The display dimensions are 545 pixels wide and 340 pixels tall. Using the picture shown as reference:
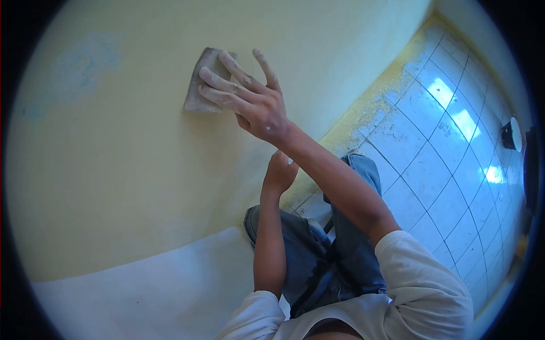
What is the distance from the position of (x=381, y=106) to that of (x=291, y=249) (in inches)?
36.89

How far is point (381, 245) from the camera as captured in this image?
0.725ft

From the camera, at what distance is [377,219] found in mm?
254

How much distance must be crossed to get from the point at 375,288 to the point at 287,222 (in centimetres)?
30.8

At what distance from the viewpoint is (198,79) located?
20.7 centimetres

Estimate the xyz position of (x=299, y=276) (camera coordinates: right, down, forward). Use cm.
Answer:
(7.4, 28.1, 39.8)

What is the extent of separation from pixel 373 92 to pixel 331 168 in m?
0.887

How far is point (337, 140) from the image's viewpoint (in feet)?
3.041

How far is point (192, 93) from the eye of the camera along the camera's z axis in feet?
0.714

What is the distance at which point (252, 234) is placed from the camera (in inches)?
17.41

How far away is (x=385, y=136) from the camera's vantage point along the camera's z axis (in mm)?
832

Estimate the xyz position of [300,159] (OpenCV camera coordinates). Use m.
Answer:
(0.052, -0.020, 0.311)

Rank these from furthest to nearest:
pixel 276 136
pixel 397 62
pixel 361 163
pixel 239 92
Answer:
pixel 397 62 > pixel 361 163 > pixel 276 136 > pixel 239 92

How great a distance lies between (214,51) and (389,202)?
1.017 metres

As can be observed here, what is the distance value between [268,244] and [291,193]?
0.678 meters

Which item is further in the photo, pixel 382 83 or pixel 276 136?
pixel 382 83

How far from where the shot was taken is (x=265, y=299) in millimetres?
301

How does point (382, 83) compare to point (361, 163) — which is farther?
point (382, 83)

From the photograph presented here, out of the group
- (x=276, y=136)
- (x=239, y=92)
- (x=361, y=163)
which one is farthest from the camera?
(x=361, y=163)

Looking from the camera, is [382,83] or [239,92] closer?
[239,92]

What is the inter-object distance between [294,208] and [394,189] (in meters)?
0.609

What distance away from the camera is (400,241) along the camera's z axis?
0.198 metres

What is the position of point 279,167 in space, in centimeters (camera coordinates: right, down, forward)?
(1.8, -0.8, 39.8)
